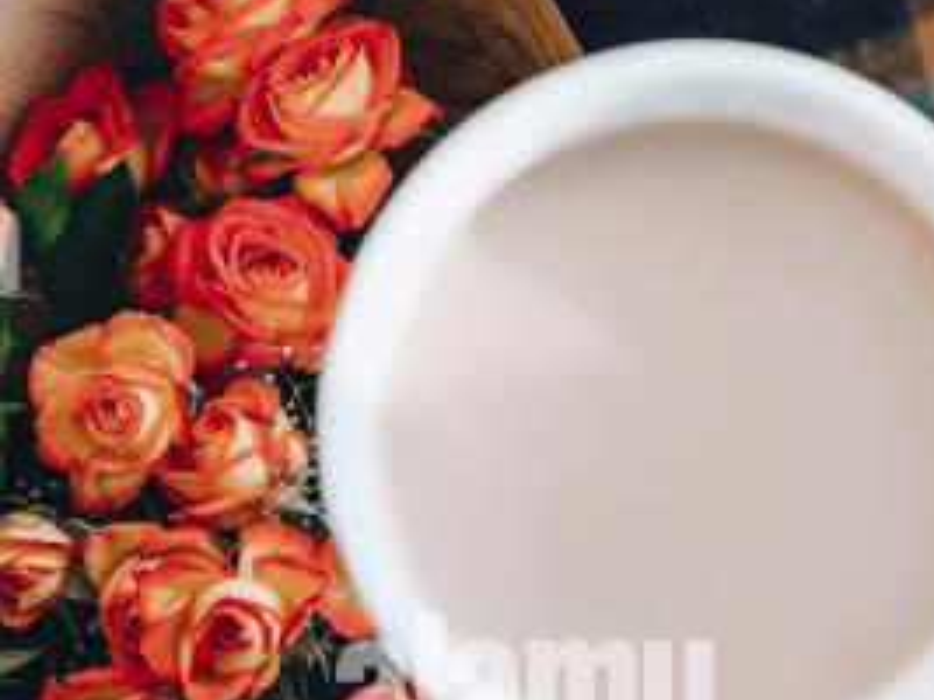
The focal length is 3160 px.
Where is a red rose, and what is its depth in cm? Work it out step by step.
Pixel: (334, 117)
Edges: (313, 204), (362, 19)
Apparent size = √((362 - 313)² + (204 - 19)²) = 191 px
Real size ≈ 4.8 cm
Distance from the camera = focal length × real size / apparent size = 3160 × 4.8 / 191 = 79.4 cm
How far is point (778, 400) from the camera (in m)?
0.747
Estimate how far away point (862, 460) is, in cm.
74.9
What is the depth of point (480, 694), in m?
0.734
